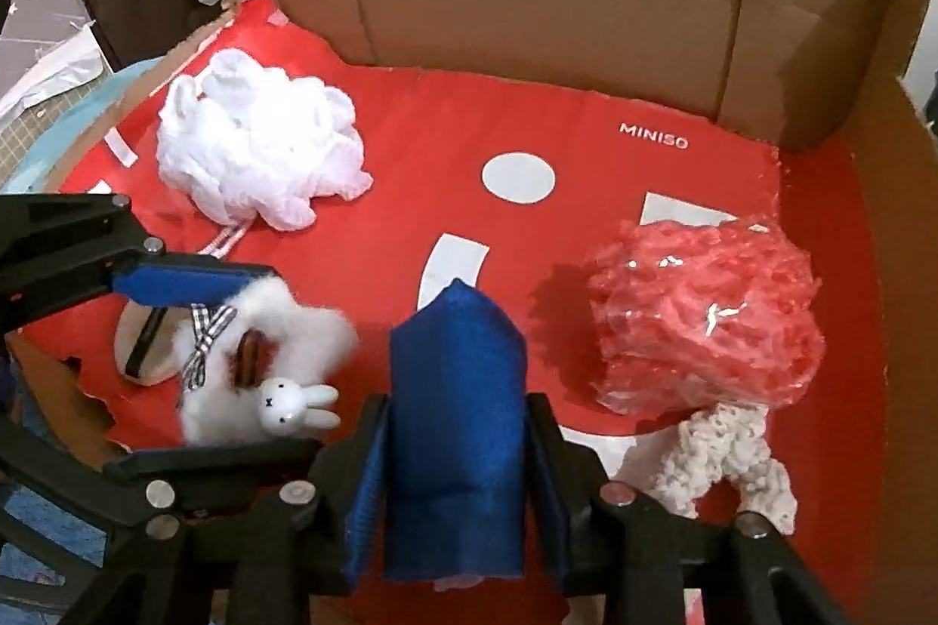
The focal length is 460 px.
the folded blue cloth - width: 3.3 cm
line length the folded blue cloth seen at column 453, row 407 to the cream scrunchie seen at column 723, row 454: 7.1 cm
